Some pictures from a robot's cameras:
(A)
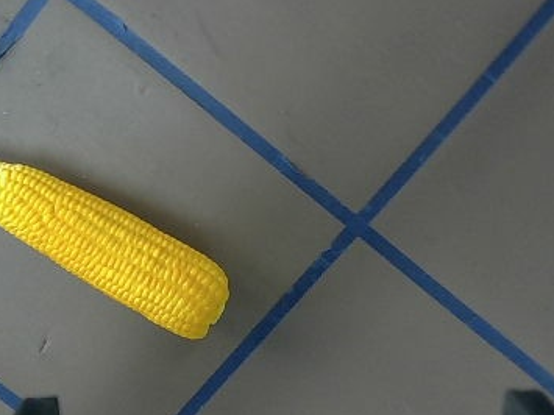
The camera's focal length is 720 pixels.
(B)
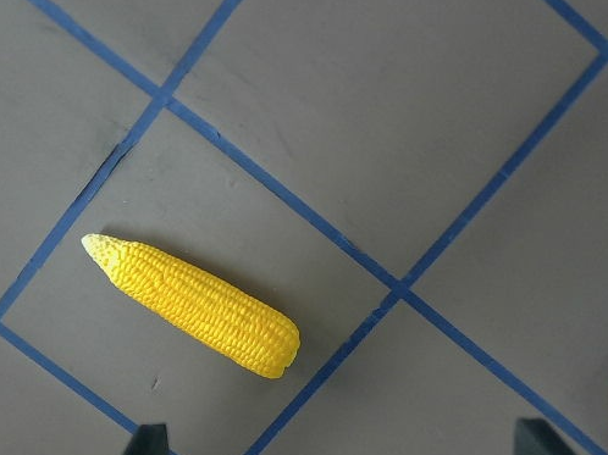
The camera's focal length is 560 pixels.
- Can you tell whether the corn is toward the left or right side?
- left
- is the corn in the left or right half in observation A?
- left
